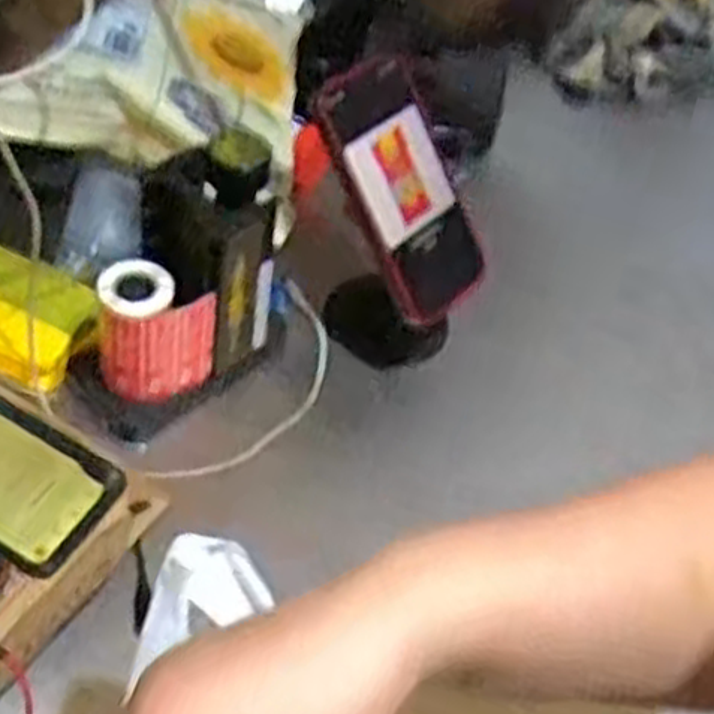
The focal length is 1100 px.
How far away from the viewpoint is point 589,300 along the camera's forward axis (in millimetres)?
1444

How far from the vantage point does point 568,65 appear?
106.5 centimetres

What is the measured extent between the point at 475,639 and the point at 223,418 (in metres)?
0.383

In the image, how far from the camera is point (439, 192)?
2.469ft

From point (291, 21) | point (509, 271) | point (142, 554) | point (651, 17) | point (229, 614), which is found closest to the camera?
point (229, 614)

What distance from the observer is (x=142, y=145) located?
0.758 metres

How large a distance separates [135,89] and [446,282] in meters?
0.255

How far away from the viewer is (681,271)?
1410mm

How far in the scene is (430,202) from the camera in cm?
74.8

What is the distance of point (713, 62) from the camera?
1.153 meters

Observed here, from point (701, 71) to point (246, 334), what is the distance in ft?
2.131

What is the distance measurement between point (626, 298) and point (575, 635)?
110.3cm

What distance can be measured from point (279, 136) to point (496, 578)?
531 mm

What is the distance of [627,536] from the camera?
1.319 ft

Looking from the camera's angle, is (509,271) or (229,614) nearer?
(229,614)

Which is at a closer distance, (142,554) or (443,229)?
(142,554)

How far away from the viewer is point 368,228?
73.0 cm

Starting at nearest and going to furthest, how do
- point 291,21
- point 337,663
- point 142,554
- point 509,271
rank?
1. point 337,663
2. point 142,554
3. point 291,21
4. point 509,271

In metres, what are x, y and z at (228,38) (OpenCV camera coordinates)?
(-0.100, -0.249, 0.850)

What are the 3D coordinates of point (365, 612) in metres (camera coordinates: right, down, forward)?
(0.003, 0.085, 0.372)

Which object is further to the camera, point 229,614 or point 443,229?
point 443,229

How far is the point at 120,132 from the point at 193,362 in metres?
0.171

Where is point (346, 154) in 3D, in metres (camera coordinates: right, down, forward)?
(-0.007, -0.129, 0.702)
